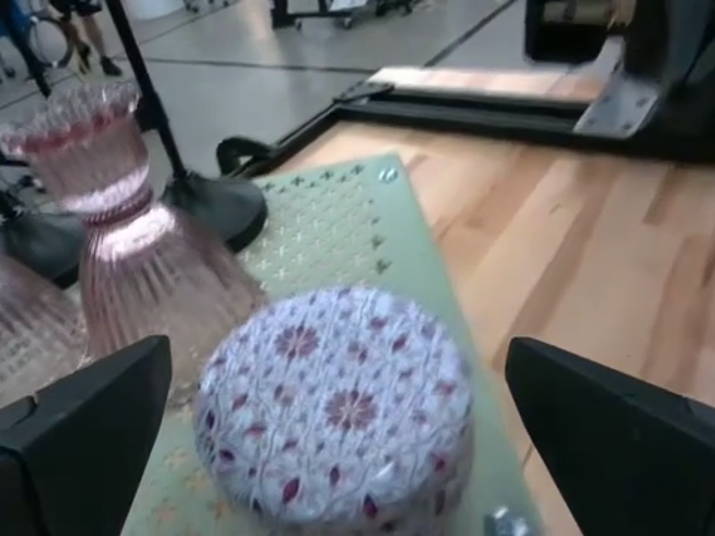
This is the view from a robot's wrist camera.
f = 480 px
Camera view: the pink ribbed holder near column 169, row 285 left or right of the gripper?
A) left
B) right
A
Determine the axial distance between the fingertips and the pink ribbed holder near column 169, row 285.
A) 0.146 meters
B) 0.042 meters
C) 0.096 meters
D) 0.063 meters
B
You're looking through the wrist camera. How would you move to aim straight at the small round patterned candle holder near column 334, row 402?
0.003 meters left, 0.003 meters down
